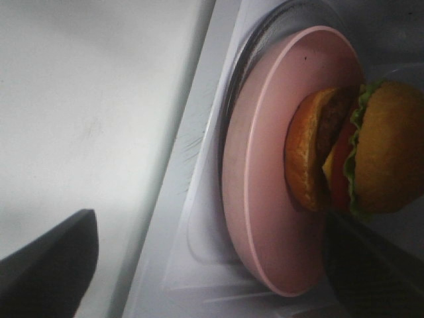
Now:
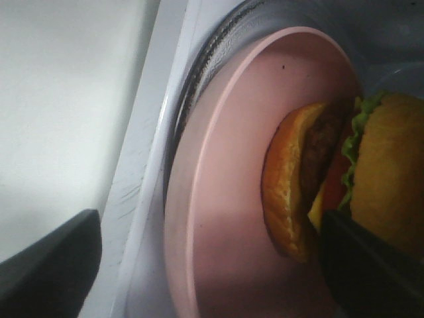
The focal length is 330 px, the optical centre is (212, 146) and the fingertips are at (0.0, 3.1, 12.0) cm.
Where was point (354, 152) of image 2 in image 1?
[359, 120]
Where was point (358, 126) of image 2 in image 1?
[363, 102]
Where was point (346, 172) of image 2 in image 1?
[353, 134]
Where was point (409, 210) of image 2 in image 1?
[398, 160]
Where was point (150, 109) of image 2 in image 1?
[208, 83]
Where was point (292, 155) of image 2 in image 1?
[311, 124]
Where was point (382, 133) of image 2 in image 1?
[381, 106]
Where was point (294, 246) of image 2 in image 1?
[308, 196]
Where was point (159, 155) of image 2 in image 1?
[215, 118]
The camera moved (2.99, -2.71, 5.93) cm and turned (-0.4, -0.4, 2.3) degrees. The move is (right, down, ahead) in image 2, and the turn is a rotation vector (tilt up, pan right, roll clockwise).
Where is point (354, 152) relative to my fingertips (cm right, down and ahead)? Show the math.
In image 1: (359, 120)
Lens distortion: small
With the camera's turn undone = (359, 120) rotated by (0.4, 0.4, -2.3) degrees = (361, 112)
Shift in y = 112 - 152 = -40 px
Pixels from centre = 112 - 146 = -34 px
Depth = (focal length * move down - pixels from centre * move ahead) / shift = (330 * (-2.71) - (-34) * 5.93) / (-40) = (-894.3 - (-201.62)) / (-40) = -692.68 / (-40) = 17.3 cm
Right of the camera = (x - centre x) * depth / focal length = (354 - 212) * 17.3 / 330 = 7.4 cm
Down from the camera = (y - centre y) * depth / focal length = (152 - 146) * 17.3 / 330 = 0.3 cm
Offset = (right, down, depth) - fingertips = (7.4, 0.3, 17.3) - (0.0, 3.1, 12.0) = (7.4, -2.8, 5.3) cm
Would the fingertips close on that exact spot? no
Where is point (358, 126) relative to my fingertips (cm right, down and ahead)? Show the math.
In image 1: (363, 102)
Lens distortion: small
With the camera's turn undone = (363, 102) rotated by (0.4, 0.4, -2.3) degrees = (364, 93)
Shift in y = 93 - 126 = -33 px
Pixels from centre = 93 - 146 = -53 px
Depth = (focal length * move down - pixels from centre * move ahead) / shift = (330 * (-2.71) - (-53) * 5.93) / (-33) = (-894.3 - (-314.29)) / (-33) = -580.01 / (-33) = 17.6 cm
Right of the camera = (x - centre x) * depth / focal length = (358 - 212) * 17.6 / 330 = 7.8 cm
Down from the camera = (y - centre y) * depth / focal length = (126 - 146) * 17.6 / 330 = -1.1 cm
Offset = (right, down, depth) - fingertips = (7.8, -1.1, 17.6) - (0.0, 3.1, 12.0) = (7.8, -4.2, 5.6) cm
Would the fingertips close on that exact spot? no
